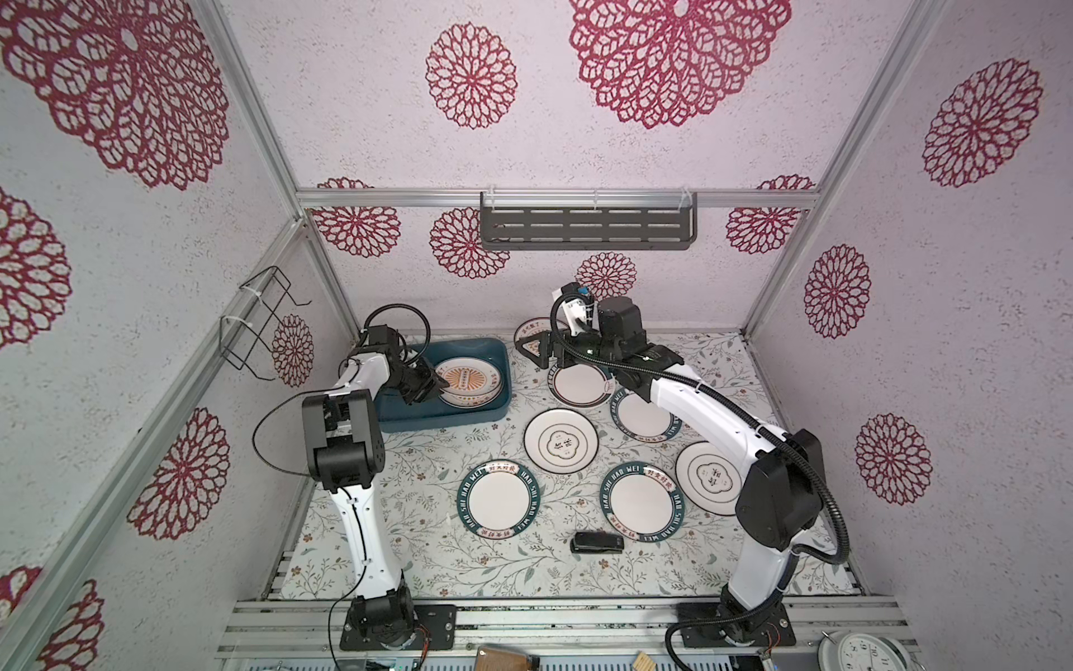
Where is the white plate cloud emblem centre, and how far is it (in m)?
(559, 441), 1.005 m
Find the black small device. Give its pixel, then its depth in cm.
(582, 542), 81.3 cm
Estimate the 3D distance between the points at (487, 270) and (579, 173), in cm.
34.9
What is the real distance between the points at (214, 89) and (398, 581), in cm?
90.6
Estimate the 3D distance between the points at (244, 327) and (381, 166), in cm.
44.5
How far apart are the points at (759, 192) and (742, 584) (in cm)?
83.7
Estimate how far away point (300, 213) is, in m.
0.962
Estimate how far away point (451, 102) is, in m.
0.819
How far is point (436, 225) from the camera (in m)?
1.029
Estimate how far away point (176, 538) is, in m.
0.656
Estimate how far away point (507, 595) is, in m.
0.793
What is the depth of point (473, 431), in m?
1.026
